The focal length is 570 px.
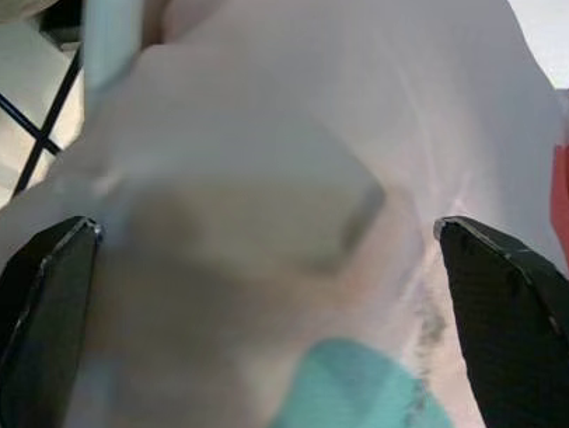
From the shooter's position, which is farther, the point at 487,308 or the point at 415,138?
the point at 415,138

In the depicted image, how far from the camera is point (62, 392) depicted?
0.09 metres

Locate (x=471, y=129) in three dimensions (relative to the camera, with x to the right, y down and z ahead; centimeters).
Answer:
(5.6, -2.6, 18.0)

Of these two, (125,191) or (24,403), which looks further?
(125,191)

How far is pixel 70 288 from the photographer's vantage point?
9.1 centimetres

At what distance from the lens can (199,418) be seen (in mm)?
107

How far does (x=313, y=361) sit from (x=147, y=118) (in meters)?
0.06

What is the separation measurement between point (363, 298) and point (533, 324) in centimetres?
4.1

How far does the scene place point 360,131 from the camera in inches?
5.32

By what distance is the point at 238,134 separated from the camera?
4.71 inches

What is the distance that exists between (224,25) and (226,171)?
0.138 ft

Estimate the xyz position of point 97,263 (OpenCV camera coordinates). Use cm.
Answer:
(-3.7, 1.0, 11.2)

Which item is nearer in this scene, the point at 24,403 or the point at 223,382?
the point at 24,403

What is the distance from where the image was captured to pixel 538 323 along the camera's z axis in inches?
3.40

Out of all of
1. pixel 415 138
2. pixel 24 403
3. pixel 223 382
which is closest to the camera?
pixel 24 403

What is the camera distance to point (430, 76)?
17.1 cm

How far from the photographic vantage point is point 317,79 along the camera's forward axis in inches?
5.15

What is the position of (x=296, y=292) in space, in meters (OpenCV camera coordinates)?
(0.002, 0.016, 0.119)

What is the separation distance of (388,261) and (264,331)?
33 mm

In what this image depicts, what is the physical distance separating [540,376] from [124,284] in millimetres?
72

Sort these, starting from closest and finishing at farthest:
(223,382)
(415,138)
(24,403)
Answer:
(24,403) → (223,382) → (415,138)

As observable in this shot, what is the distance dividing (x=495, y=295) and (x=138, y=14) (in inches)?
4.88

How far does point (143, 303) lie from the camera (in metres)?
0.11
